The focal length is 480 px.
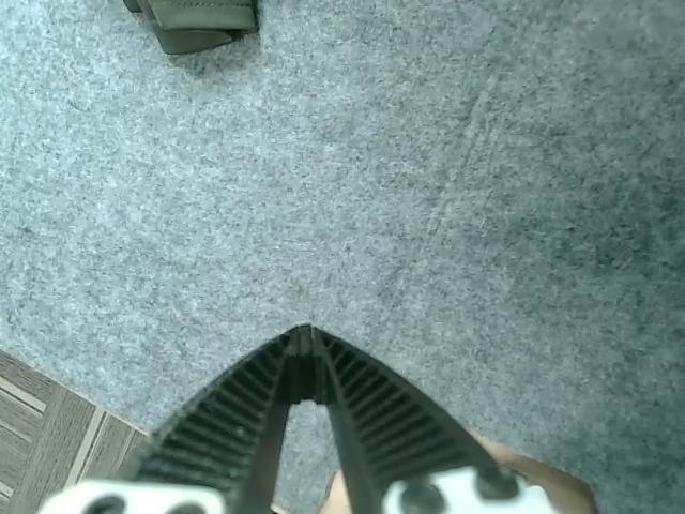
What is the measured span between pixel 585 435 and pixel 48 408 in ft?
3.89

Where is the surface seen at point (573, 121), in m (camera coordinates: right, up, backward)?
(0.111, 0.065, -0.232)

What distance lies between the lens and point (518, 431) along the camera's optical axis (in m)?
0.24

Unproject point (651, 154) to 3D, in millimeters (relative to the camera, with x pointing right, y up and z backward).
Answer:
(145, 48, -226)

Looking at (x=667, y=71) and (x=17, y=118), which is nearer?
(x=667, y=71)

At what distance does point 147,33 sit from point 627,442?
331 millimetres

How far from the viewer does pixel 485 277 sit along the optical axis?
0.24 metres

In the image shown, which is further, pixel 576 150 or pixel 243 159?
pixel 243 159

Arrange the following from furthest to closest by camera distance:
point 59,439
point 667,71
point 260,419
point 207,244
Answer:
point 59,439
point 207,244
point 667,71
point 260,419

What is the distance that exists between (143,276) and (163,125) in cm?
8.8

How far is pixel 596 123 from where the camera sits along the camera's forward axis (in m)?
0.23

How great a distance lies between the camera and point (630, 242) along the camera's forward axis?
0.753 ft

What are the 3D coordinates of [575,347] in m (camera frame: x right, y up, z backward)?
(0.114, -0.043, -0.235)

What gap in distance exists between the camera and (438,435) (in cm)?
9.0

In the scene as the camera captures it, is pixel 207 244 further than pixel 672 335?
Yes

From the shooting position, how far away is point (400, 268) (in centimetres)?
25.2

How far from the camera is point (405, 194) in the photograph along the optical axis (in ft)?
0.82

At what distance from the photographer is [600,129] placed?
0.754 ft

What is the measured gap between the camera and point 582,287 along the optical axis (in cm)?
23.4

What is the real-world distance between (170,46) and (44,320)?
0.18m

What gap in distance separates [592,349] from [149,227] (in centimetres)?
24.5

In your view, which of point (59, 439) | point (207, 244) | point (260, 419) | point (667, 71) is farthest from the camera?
point (59, 439)
